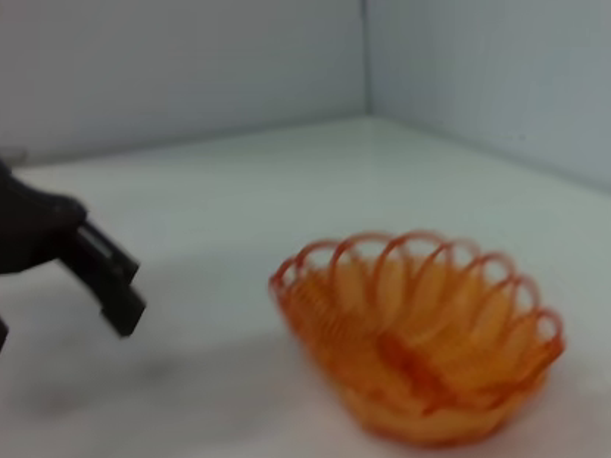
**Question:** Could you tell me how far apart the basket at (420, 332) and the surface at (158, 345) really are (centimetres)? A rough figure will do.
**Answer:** 14 cm

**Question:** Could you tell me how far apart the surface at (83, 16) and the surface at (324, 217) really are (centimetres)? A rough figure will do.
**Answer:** 35 cm

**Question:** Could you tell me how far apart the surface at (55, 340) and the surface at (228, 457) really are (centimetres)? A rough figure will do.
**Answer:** 17 cm

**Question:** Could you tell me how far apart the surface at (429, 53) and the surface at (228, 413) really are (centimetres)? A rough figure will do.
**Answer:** 56 cm

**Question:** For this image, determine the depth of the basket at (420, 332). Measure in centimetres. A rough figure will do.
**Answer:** 46 cm

